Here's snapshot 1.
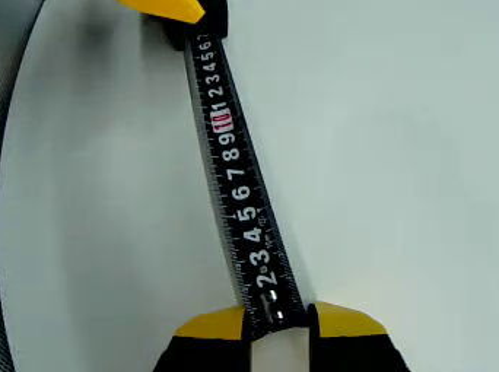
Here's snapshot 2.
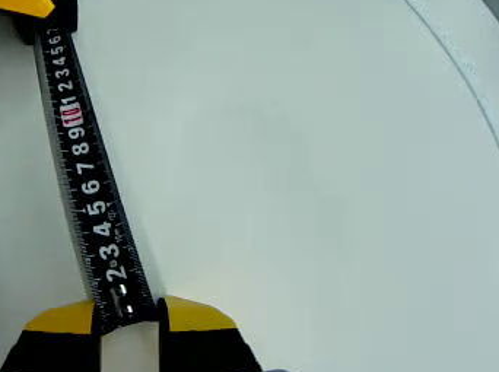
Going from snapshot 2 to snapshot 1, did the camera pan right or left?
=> left
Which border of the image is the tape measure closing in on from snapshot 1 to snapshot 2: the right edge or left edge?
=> left edge
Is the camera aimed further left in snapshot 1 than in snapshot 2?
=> yes
